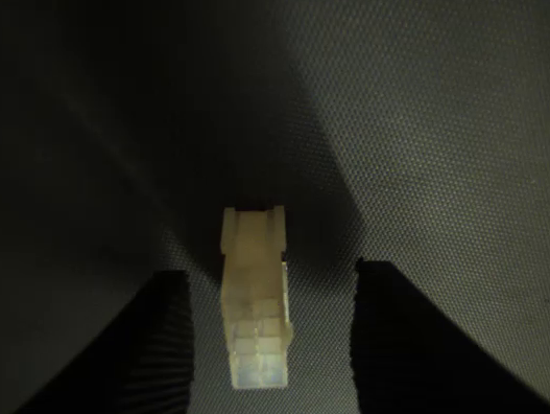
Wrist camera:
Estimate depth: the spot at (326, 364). 15.6 cm
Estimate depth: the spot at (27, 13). 11.7 cm
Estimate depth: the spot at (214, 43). 12.0 cm
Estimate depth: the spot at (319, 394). 16.1 cm
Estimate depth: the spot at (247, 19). 11.8 cm
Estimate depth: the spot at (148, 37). 11.9 cm
